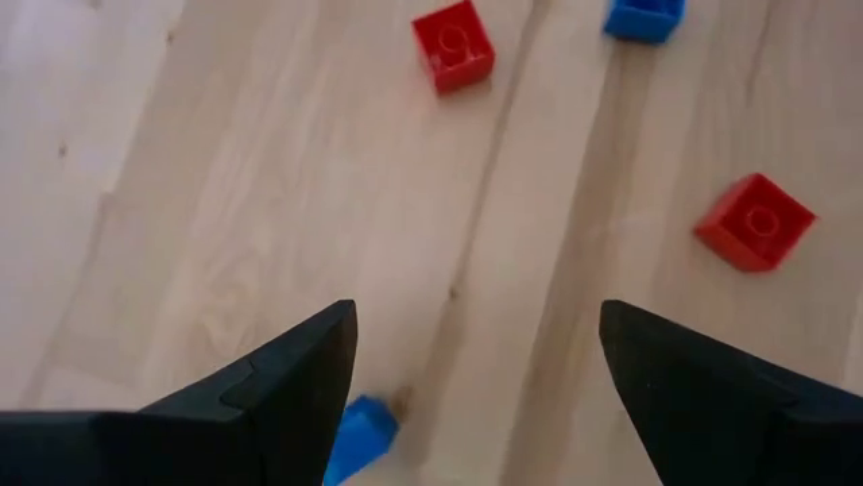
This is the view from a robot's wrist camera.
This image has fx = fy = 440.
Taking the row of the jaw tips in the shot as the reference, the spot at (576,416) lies below it.
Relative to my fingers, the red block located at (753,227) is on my right.
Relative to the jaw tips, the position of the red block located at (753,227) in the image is higher.
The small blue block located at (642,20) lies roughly 18.4 cm from the fingertips.
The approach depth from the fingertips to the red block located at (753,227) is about 8.6 cm.
